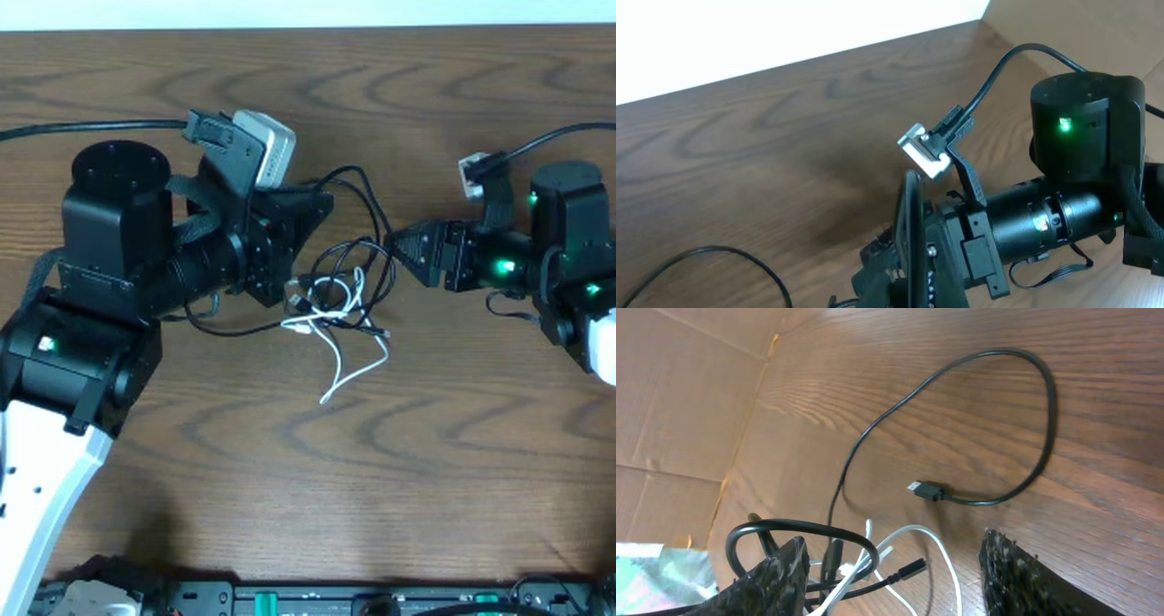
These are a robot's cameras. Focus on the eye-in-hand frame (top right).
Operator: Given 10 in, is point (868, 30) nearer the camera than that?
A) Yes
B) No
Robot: B
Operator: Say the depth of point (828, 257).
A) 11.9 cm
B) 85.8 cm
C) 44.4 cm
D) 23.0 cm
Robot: C
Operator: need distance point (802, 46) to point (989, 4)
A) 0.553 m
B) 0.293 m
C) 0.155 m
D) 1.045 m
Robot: A
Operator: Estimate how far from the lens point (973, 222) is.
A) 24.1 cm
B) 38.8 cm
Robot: A
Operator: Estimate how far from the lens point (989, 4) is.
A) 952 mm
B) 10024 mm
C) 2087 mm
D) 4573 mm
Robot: A
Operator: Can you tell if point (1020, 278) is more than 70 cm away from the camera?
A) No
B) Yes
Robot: A
